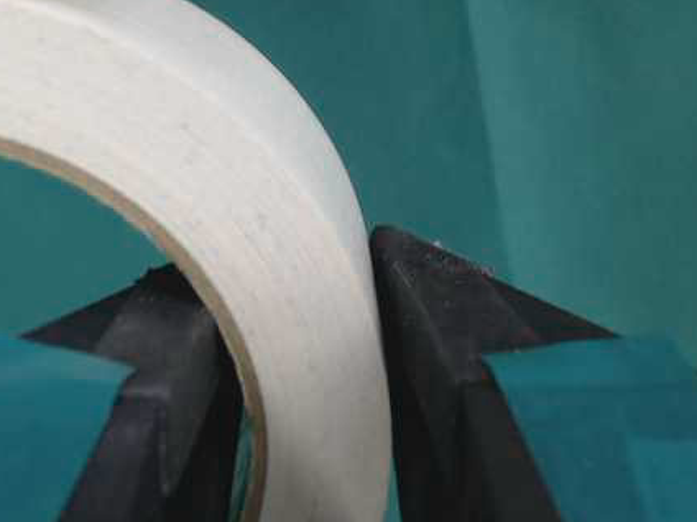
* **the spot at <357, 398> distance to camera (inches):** 4.8
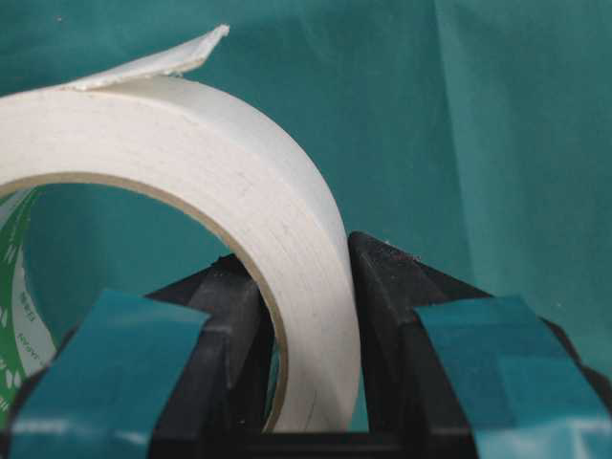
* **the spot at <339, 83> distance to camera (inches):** 11.8
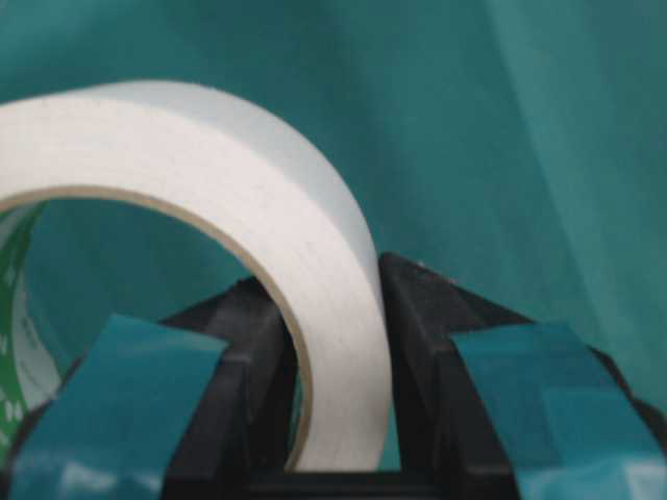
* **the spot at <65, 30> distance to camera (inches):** 10.2
